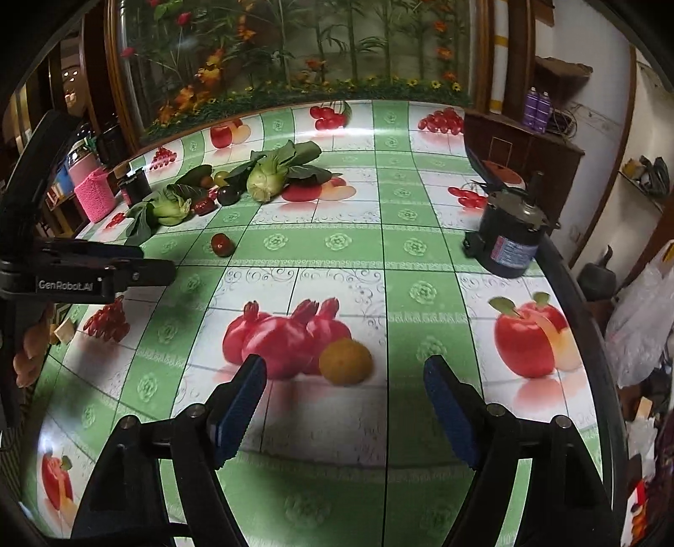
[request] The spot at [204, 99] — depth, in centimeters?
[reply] 84.7 cm.
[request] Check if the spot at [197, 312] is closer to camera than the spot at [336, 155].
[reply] Yes.
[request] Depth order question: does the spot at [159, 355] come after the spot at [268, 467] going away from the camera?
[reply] Yes.
